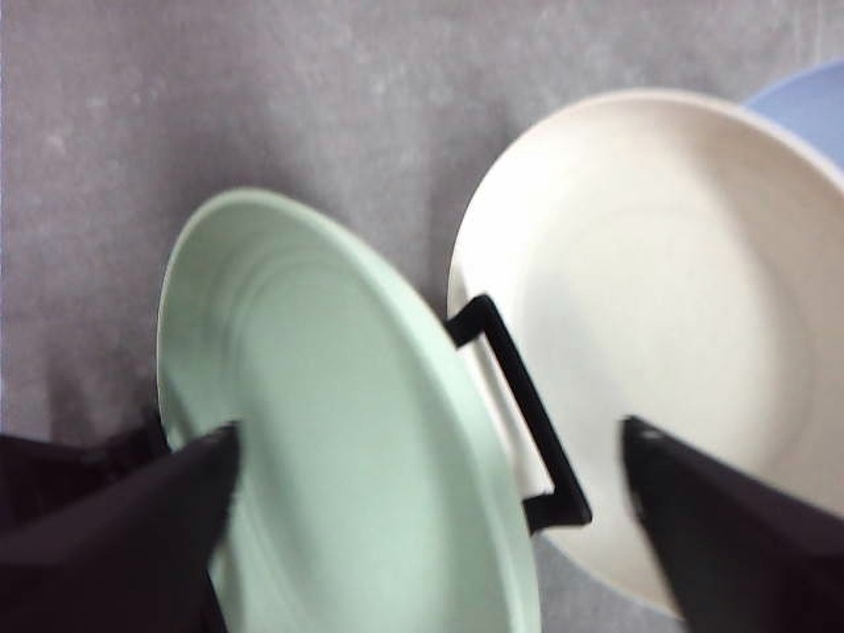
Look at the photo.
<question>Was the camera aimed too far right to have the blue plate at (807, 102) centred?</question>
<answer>No</answer>
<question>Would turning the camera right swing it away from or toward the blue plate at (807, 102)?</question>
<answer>Toward</answer>
